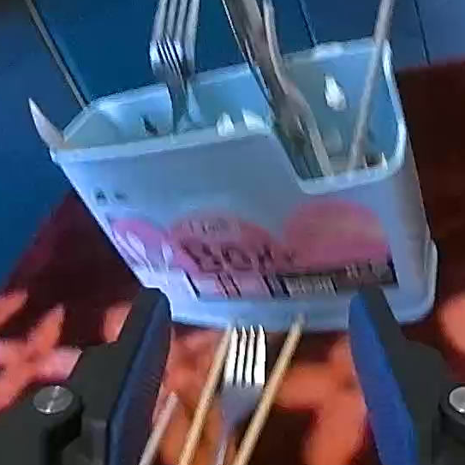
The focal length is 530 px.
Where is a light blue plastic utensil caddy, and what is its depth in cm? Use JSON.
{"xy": [214, 221], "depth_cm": 26.5}
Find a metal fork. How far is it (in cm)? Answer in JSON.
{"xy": [243, 379], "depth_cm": 28.2}
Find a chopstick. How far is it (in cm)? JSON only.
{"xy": [295, 332], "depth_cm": 29.2}
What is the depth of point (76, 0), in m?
0.709
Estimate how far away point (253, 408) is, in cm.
26.2
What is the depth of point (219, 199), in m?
0.254
